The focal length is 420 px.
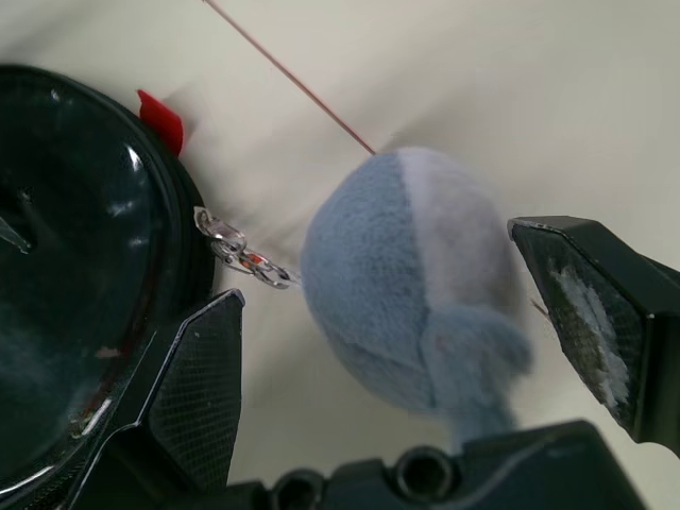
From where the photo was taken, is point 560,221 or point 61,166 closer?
point 560,221

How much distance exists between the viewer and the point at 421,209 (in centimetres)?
9.6

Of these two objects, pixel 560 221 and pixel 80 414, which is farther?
pixel 80 414

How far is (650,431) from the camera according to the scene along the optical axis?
0.064 meters

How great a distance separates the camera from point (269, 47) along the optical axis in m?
0.187

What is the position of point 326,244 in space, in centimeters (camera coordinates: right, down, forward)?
(-0.2, -0.2, 10.5)

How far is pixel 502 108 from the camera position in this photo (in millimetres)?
186

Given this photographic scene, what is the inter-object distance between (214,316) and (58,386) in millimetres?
94

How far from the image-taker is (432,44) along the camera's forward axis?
195 mm

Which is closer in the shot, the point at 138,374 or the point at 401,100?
the point at 138,374

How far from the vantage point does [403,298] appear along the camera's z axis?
0.294 feet

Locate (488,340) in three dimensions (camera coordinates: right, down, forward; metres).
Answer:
(0.031, 0.017, 0.084)

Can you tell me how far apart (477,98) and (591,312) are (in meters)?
0.142

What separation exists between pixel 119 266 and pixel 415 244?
0.369ft

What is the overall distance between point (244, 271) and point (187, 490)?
9.8 centimetres

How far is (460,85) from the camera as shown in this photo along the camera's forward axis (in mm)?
189

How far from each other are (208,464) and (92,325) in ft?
0.327

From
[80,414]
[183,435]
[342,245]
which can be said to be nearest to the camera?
[183,435]

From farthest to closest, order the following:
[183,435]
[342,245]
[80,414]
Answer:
[80,414] → [342,245] → [183,435]

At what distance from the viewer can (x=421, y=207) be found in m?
0.096

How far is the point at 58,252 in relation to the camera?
6.01 inches

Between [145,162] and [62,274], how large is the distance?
0.051 m

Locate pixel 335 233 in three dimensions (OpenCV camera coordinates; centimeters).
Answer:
(0.0, -0.5, 10.4)
